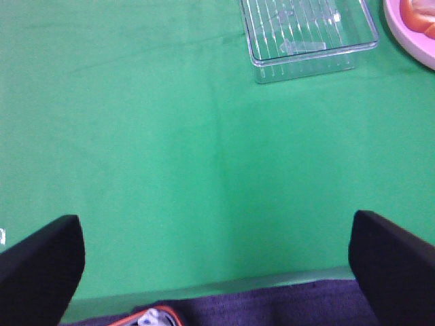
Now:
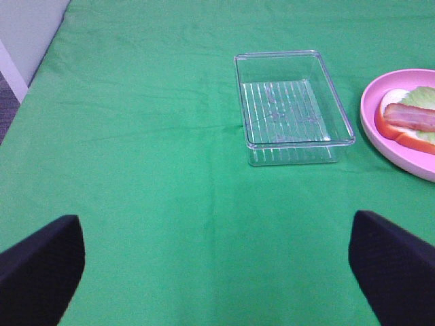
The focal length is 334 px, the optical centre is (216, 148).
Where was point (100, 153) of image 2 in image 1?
[87, 85]
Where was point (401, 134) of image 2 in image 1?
[431, 24]
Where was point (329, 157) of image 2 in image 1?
[348, 64]
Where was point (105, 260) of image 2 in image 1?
[116, 203]
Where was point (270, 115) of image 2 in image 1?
[277, 16]
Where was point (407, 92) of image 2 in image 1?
out of view
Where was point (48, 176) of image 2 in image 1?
[37, 118]
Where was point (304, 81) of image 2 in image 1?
out of view
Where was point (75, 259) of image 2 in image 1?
on the gripper
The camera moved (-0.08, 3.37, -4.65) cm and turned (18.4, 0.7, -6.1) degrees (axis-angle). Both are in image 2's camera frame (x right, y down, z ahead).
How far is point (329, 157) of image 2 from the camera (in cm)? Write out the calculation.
In image 1: (348, 64)
Lens distortion: small
Corrected for the turn = (348, 64) rotated by (-18.4, -0.7, 6.1) degrees = (343, 187)
Disparity in y = 187 - 157 = 30 px
Pixels from centre = 187 - 148 = 39 px
Depth = (focal length * move down - pixels from centre * move ahead) / disparity = (334 * 3.37 - 39 * (-4.65)) / 30 = (1125.58 - (-181.35)) / 30 = 1306.93 / 30 = 43.6 cm
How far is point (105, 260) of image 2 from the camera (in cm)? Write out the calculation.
In image 1: (116, 203)
Lens distortion: small
Corrected for the turn = (116, 203) rotated by (-18.4, -0.7, 6.1) degrees = (88, 311)
Disparity in y = 311 - 260 = 51 px
Pixels from centre = 311 - 148 = 163 px
Depth = (focal length * move down - pixels from centre * move ahead) / disparity = (334 * 3.37 - 163 * (-4.65)) / 51 = (1125.58 - (-757.95)) / 51 = 1883.53 / 51 = 36.9 cm
